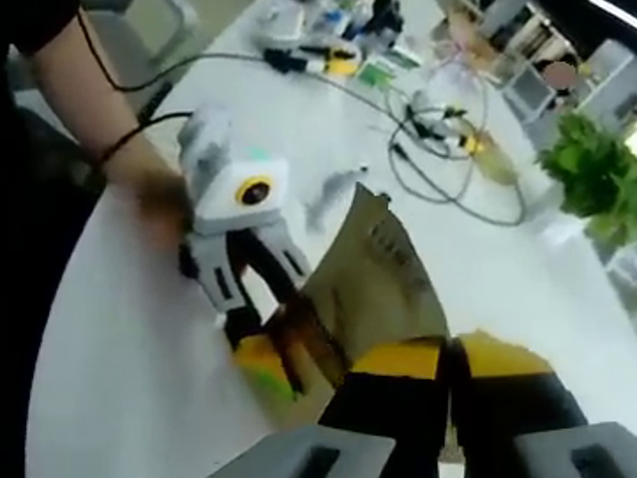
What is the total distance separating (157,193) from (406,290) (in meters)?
0.253

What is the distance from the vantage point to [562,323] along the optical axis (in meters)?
0.614

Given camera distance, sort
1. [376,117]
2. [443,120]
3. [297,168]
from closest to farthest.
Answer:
[297,168], [376,117], [443,120]

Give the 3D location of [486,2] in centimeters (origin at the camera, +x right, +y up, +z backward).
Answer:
(243.9, 371.4, -458.9)

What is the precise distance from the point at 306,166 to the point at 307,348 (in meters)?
0.351

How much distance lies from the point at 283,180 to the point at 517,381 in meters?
0.221

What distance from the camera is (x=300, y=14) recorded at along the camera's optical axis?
0.615 m

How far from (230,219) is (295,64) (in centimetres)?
46.4

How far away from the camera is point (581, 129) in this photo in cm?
66.3

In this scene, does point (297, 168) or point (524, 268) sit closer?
point (297, 168)

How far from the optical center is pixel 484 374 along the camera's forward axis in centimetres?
8.9

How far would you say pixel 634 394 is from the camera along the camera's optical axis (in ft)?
1.858

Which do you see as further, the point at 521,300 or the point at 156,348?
the point at 521,300

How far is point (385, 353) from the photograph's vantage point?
0.105 meters

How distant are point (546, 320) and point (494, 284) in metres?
0.140

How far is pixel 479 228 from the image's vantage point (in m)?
0.677

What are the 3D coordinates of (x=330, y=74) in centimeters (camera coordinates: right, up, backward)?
(1.3, 33.7, -73.2)

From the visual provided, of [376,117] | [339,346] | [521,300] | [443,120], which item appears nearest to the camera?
[339,346]

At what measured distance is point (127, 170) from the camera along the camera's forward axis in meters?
0.320

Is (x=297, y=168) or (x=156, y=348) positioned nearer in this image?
(x=156, y=348)

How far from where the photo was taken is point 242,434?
28.3cm

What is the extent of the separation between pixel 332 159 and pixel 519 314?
1.332 feet

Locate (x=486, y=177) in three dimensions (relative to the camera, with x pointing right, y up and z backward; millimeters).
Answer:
(408, 148, -843)
